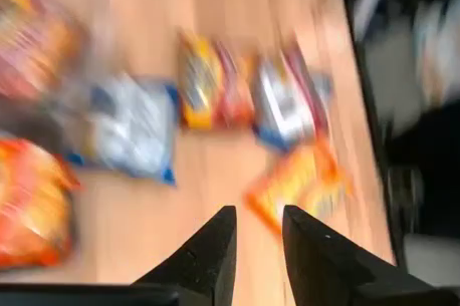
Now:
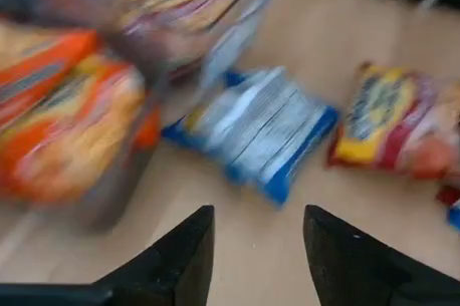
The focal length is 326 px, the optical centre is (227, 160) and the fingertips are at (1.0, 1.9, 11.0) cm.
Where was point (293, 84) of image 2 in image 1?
[146, 90]
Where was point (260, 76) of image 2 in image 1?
[123, 97]
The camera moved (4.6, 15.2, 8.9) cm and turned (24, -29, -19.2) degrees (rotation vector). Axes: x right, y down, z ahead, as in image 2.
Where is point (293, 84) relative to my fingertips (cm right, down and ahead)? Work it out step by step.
Same point in image 1: (146, 90)
Lens distortion: small
Without the rotation = (146, 90) rotated by (-24, 29, 19.2) degrees = (318, 235)
Shift in y = 235 - 84 = 151 px
Pixels from centre = 235 - 160 = 75 px
Depth = (focal length * move down - pixels from centre * move ahead) / shift = (326 * 15.2 - 75 * 8.9) / 151 = (4955.2 - 667.5) / 151 = 4287.7 / 151 = 28.4 cm
Right of the camera = (x - centre x) * depth / focal length = (293 - 227) * 28.4 / 326 = 5.7 cm
Down from the camera = (y - centre y) * depth / focal length = (84 - 160) * 28.4 / 326 = -6.6 cm
Offset = (right, down, depth) - fingertips = (5.7, -6.6, 28.4) - (1.0, 1.9, 11.0) = (4.7, -8.5, 17.4) cm
Between the fingers? no
